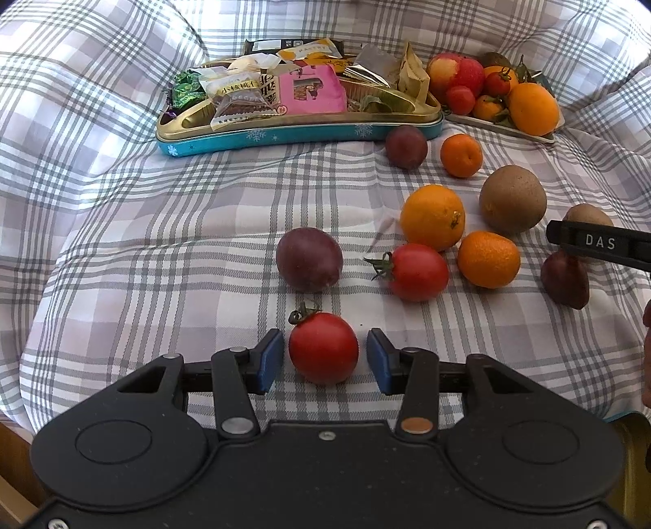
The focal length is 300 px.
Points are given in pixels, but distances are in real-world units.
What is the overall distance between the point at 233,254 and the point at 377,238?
100mm

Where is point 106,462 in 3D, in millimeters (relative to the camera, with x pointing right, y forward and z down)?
(-45, 39, 39)

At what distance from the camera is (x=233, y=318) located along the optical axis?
173 millimetres

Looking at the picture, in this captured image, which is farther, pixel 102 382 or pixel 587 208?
pixel 587 208

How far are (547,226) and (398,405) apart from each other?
182mm

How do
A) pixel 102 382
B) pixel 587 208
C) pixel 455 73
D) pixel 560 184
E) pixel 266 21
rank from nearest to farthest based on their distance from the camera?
pixel 102 382 < pixel 587 208 < pixel 560 184 < pixel 455 73 < pixel 266 21

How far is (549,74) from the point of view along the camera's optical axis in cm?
32.1

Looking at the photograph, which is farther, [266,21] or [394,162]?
[266,21]

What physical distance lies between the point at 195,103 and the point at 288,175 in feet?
0.485

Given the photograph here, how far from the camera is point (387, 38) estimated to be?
35.5 cm

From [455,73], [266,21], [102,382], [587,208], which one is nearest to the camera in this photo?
[102,382]

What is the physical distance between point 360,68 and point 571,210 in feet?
0.823

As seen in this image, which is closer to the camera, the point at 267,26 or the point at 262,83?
the point at 262,83

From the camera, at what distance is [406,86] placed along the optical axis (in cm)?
27.7

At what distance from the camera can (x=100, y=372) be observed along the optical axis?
0.145m

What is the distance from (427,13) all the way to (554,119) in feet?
0.782

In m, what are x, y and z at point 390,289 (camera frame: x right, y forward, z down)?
(0.039, 0.188, 0.015)

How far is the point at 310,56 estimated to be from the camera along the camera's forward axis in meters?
0.324

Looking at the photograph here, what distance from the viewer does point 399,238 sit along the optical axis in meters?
0.210

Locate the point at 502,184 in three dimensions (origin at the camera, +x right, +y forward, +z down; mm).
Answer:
(130, 194, -61)

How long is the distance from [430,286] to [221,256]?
136 millimetres

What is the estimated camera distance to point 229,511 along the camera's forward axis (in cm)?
3.6

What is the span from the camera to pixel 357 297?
184 millimetres
